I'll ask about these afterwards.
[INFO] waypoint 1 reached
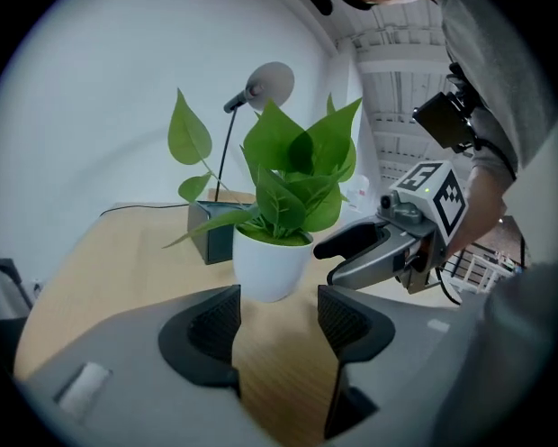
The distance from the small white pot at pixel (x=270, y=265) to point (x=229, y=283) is 8.3 cm.
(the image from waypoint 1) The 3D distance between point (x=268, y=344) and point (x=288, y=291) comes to 6.9 cm.
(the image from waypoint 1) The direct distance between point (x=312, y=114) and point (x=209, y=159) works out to 99.9 cm.
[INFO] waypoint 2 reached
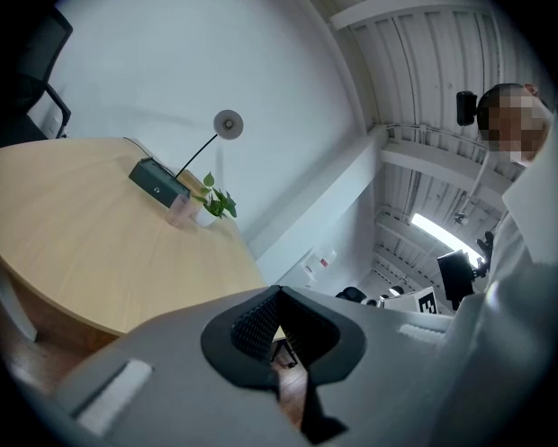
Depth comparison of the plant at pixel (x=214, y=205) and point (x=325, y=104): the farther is point (x=325, y=104).
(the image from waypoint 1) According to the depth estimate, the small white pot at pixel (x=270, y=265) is 13.5 cm from the camera.
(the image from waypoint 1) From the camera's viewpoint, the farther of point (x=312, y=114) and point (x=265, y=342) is point (x=312, y=114).
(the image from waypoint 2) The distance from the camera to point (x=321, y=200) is 128.0 cm.
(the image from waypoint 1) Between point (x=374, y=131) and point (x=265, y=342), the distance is 378.6 cm.
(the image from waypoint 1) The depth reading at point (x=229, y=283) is 17.5 cm.
